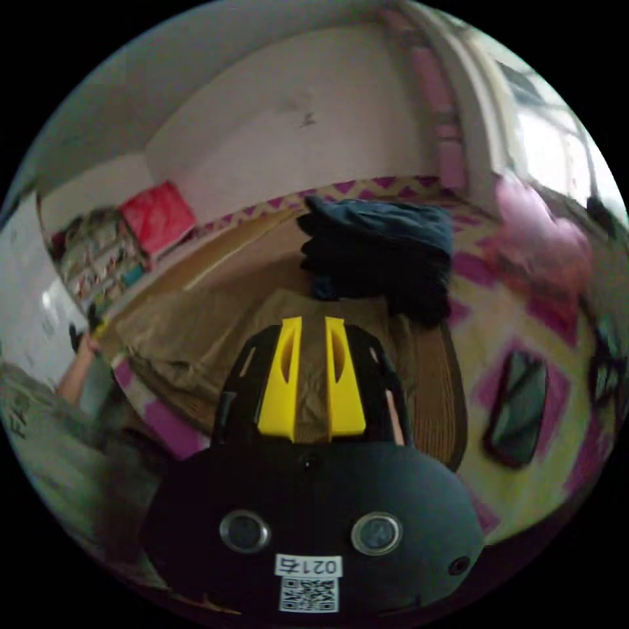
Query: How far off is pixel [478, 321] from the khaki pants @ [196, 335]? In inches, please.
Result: 33.9 inches
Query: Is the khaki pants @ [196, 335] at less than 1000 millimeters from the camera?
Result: yes
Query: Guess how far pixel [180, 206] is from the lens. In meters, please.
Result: 2.626 meters
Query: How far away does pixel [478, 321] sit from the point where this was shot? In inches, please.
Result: 14.6 inches
